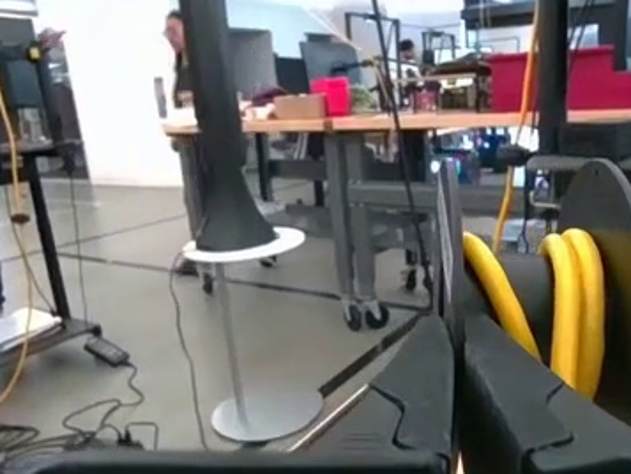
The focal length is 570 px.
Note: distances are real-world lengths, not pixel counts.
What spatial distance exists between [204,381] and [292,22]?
397.8 centimetres

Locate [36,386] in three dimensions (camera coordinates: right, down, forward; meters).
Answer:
(-1.149, 0.625, 2.559)

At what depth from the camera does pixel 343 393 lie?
2.185 metres

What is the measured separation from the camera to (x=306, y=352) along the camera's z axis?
8.453ft

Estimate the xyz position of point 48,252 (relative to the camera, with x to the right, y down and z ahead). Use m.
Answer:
(-1.223, 0.071, 2.859)

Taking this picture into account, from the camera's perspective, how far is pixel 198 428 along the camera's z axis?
2.062 metres

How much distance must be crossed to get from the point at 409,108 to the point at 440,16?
3207 mm

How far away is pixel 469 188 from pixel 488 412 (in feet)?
7.368

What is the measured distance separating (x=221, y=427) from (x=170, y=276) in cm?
200.5

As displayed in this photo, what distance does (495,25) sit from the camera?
5061 millimetres

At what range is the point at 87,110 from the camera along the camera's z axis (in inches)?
232.44

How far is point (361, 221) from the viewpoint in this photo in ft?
8.752

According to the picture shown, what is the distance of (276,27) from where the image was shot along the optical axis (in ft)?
17.879

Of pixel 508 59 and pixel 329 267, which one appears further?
pixel 329 267

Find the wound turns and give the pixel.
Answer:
(566,305)

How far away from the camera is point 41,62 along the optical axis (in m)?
2.463

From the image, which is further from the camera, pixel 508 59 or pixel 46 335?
pixel 46 335

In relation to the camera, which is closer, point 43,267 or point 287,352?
point 287,352
